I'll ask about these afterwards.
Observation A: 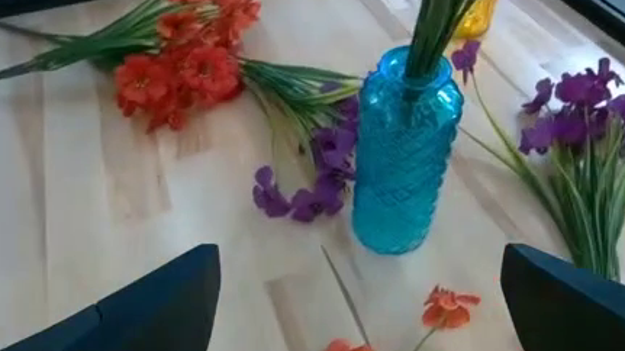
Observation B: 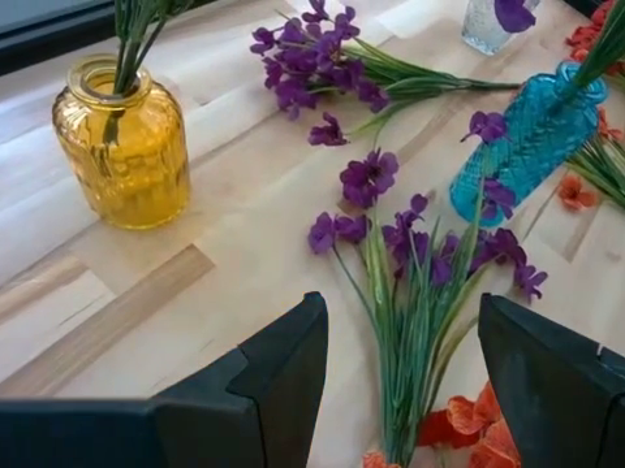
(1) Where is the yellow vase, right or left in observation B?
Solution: Left
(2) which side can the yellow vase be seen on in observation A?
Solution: Right
